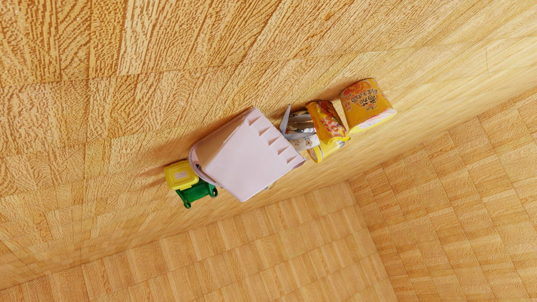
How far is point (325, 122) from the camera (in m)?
1.028
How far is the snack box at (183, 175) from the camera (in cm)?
114.4
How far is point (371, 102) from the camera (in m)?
0.998
